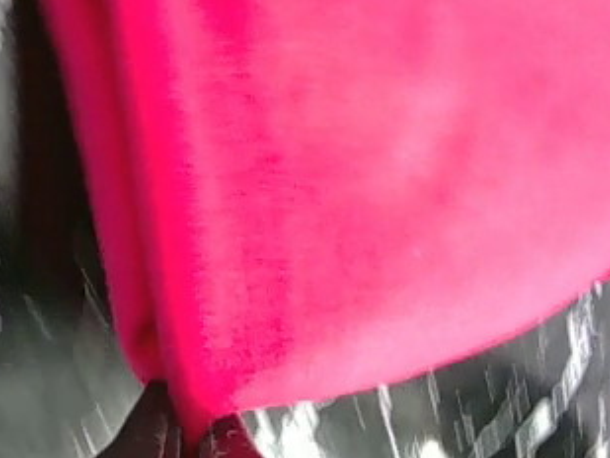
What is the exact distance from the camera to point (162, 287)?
12.1 cm

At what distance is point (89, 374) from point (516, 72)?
0.112 m

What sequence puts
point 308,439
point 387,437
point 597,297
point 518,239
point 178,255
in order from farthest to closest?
point 597,297 > point 387,437 > point 308,439 > point 518,239 > point 178,255

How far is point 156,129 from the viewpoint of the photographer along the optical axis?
11.9 cm

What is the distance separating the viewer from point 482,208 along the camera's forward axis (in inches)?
6.86

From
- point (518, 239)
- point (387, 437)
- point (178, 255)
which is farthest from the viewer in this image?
point (387, 437)

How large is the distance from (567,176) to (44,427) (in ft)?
0.435

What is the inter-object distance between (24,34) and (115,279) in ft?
0.138

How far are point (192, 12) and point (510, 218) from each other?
9.2 cm

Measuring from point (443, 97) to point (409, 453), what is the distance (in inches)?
5.08

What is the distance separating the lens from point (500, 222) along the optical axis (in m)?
0.179

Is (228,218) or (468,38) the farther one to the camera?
(468,38)

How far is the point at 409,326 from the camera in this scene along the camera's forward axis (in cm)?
16.1

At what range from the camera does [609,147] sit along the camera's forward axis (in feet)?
0.655

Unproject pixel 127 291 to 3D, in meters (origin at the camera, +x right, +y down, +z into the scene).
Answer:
(-0.030, 0.010, 0.126)

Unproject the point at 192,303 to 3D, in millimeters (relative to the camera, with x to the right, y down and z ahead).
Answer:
(-18, 12, 123)

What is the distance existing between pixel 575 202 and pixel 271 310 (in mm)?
95

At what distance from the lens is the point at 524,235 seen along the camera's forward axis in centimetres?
18.4

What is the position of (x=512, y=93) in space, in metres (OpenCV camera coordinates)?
(0.044, -0.029, 0.178)

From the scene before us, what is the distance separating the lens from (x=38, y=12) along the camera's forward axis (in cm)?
12.3

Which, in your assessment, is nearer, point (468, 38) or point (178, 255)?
point (178, 255)

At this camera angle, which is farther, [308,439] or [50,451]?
[308,439]

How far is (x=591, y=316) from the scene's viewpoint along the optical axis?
294 mm
